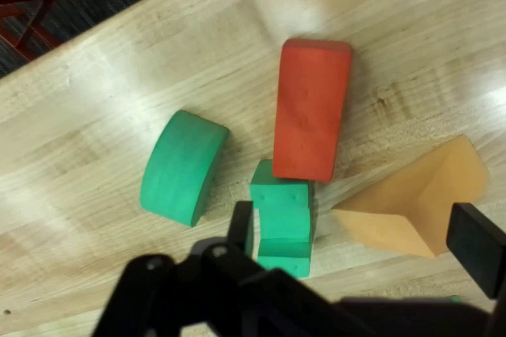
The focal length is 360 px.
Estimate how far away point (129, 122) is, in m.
0.256
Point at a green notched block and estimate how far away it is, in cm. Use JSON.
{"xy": [284, 215], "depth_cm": 24.6}
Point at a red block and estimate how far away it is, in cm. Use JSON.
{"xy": [312, 109], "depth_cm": 19.5}
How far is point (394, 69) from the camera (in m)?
0.219
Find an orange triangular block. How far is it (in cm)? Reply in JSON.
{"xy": [414, 199], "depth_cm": 20.9}
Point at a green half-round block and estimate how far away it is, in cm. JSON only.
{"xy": [181, 168], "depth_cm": 22.5}
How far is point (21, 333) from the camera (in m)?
0.380
